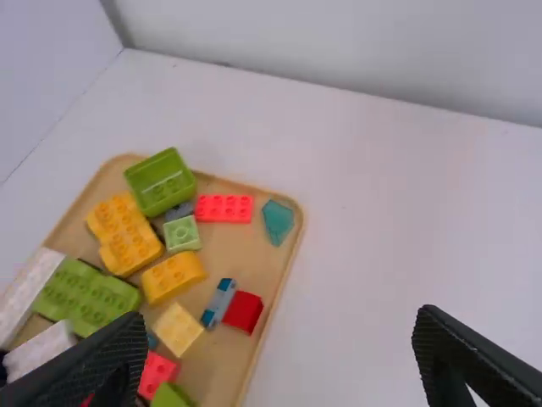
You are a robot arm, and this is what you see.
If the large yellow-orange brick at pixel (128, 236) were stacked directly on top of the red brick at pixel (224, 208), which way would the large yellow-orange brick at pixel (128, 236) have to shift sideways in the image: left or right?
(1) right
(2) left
(1)
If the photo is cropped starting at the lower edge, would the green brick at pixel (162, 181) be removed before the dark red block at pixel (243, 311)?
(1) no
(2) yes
(1)
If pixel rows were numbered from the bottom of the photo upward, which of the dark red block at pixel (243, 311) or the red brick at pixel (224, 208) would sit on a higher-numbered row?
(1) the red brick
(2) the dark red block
(1)
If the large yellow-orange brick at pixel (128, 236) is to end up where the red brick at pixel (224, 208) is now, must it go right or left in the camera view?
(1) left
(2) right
(2)
